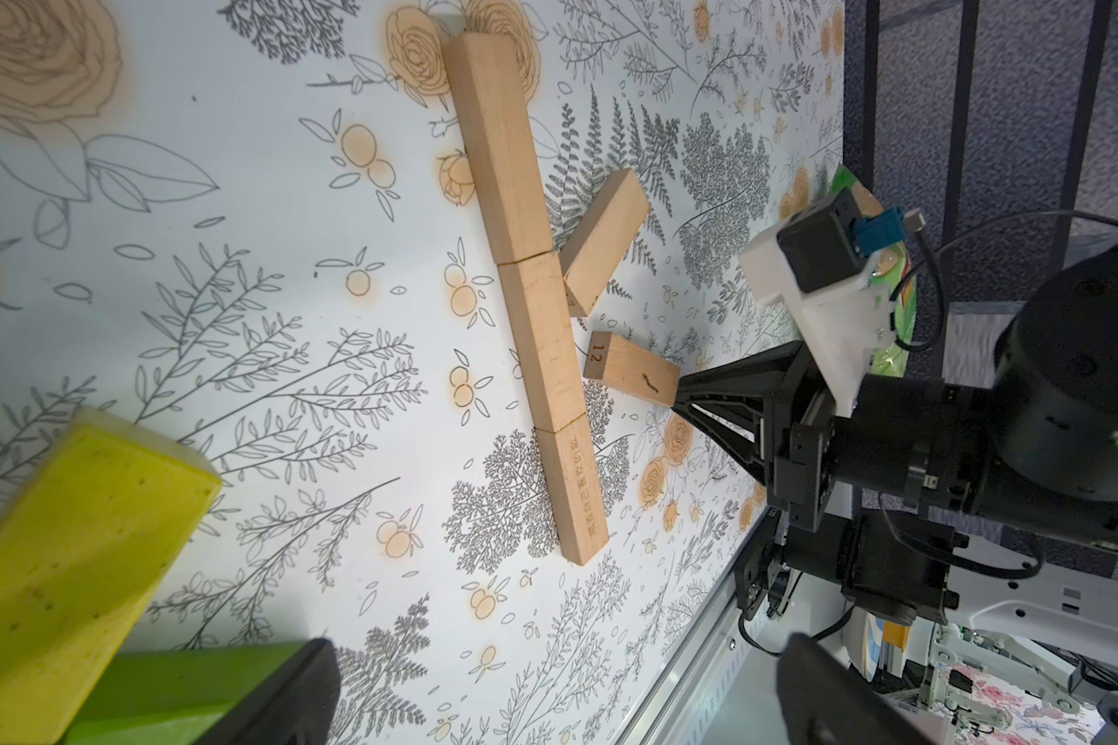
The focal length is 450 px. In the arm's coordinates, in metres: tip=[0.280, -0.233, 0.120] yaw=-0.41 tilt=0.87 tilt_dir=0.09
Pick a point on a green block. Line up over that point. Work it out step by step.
Green block: pixel (161, 696)
Spot straight below the gripper: (352, 531)
Gap right in the picture ≈ -0.057 m
Gap up in the picture ≈ -0.020 m
Picture right, in the arm's axes = (cos(yaw), sin(yaw)) = (cos(-0.41), sin(-0.41)) = (0.917, -0.399)
Picture up, in the arm's axes = (-sin(yaw), cos(yaw)) = (0.399, 0.917)
Move = gap right · picture right + gap up · picture up = -0.057 · (0.917, -0.399) + (-0.020) · (0.399, 0.917) = (-0.060, 0.004) m
Goal = tip + move = (0.280, -0.233) + (-0.060, 0.004) = (0.220, -0.229) m
Distance to move = √((-0.060)² + 0.004²) = 0.060 m
Lined up before moving (within 0.02 m)? 0.060 ≥ 0.02, so no
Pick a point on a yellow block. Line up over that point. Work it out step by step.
Yellow block: pixel (40, 567)
Spot straight below the gripper: (352, 531)
Gap right in the picture ≈ -0.073 m
Gap up in the picture ≈ 0.021 m (measured parallel to the ground, though from here the point appears below the landing spot)
Picture right, in the arm's axes = (cos(yaw), sin(yaw)) = (cos(-0.41), sin(-0.41)) = (0.917, -0.399)
Picture up, in the arm's axes = (-sin(yaw), cos(yaw)) = (0.399, 0.917)
Move = gap right · picture right + gap up · picture up = -0.073 · (0.917, -0.399) + 0.021 · (0.399, 0.917) = (-0.059, 0.048) m
Goal = tip + move = (0.280, -0.233) + (-0.059, 0.048) = (0.221, -0.185) m
Distance to move = √((-0.059)² + 0.048²) = 0.076 m
Lined up before moving (within 0.02 m)? 0.076 ≥ 0.02, so no
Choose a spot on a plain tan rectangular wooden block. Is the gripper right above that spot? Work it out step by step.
Plain tan rectangular wooden block: pixel (609, 225)
Spot straight below the gripper: (352, 531)
Gap right in the picture ≈ 0.122 m
Gap up in the picture ≈ 0.120 m
Picture right, in the arm's axes = (cos(yaw), sin(yaw)) = (cos(-0.41), sin(-0.41)) = (0.917, -0.399)
Picture up, in the arm's axes = (-sin(yaw), cos(yaw)) = (0.399, 0.917)
Move = gap right · picture right + gap up · picture up = 0.122 · (0.917, -0.399) + 0.120 · (0.399, 0.917) = (0.160, 0.061) m
Goal = tip + move = (0.280, -0.233) + (0.160, 0.061) = (0.440, -0.172) m
Distance to move = √(0.160² + 0.061²) = 0.171 m
Lined up (within 0.02 m)? 0.171 ≥ 0.02, so no
